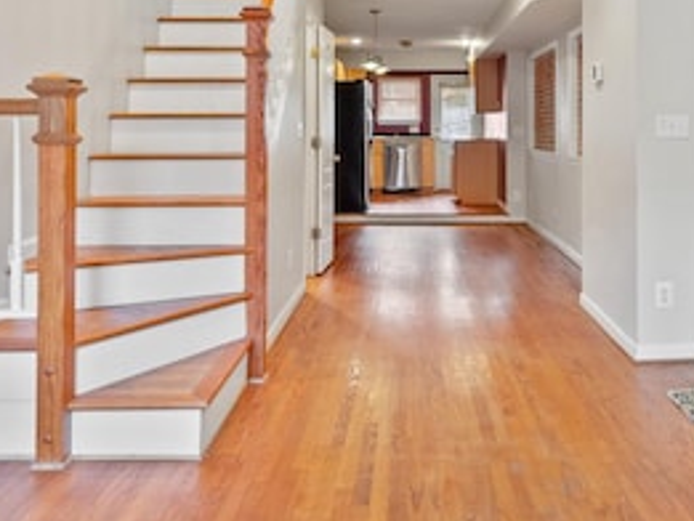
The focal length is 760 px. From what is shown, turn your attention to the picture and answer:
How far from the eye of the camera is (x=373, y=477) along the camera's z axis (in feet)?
8.14

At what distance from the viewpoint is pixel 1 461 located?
2696mm

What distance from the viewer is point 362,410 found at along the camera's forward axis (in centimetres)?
305

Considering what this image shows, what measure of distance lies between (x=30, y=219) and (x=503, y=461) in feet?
6.63

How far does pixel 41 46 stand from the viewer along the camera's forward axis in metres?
3.20

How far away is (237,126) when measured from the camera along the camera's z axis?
13.2 ft

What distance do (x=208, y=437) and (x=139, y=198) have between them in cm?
133

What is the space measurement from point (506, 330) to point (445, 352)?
0.50 m

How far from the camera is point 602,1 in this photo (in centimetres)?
383

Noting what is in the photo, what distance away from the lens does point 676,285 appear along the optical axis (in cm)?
341

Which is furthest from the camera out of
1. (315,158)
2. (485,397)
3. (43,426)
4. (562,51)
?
(562,51)

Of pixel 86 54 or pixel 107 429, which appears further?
pixel 86 54

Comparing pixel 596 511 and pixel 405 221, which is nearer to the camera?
pixel 596 511

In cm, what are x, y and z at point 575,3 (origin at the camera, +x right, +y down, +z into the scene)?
(165, -184, 512)

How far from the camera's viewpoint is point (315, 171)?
5.61 metres

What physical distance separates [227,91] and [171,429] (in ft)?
7.16

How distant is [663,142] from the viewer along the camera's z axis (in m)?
3.29

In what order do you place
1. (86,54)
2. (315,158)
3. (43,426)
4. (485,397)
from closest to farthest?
(43,426)
(485,397)
(86,54)
(315,158)

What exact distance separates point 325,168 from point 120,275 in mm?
2988

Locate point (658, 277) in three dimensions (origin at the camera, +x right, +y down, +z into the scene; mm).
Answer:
(1429, 75, 3400)

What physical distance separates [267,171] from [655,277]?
1.82 meters

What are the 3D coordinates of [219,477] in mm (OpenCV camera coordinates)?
(-371, 639, 2533)

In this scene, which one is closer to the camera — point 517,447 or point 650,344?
point 517,447
